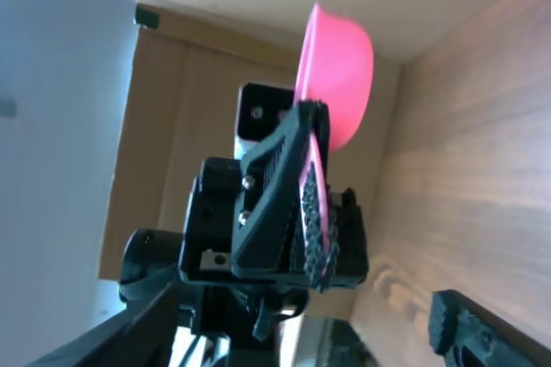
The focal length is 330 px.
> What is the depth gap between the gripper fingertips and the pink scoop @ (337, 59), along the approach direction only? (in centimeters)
approximately 7.9 cm
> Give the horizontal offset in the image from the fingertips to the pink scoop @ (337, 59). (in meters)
0.011 m to the right
